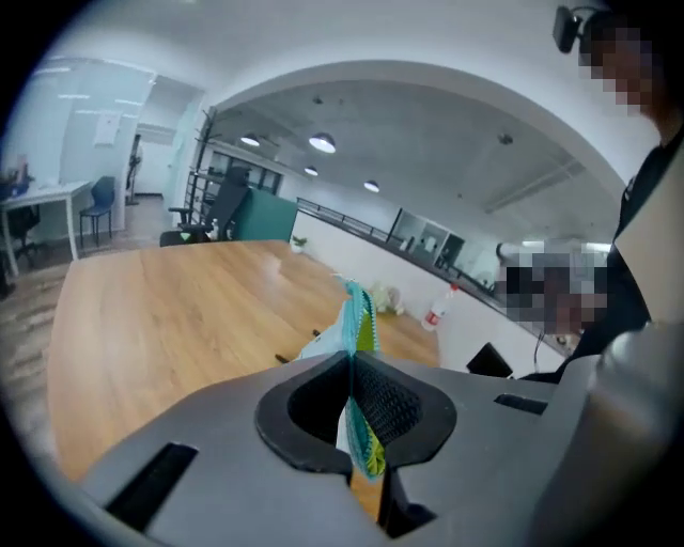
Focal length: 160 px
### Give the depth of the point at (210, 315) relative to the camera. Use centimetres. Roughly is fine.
Approximately 31 cm.

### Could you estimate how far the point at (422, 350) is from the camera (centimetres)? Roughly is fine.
I'd estimate 52 cm.

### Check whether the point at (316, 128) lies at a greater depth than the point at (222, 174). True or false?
false

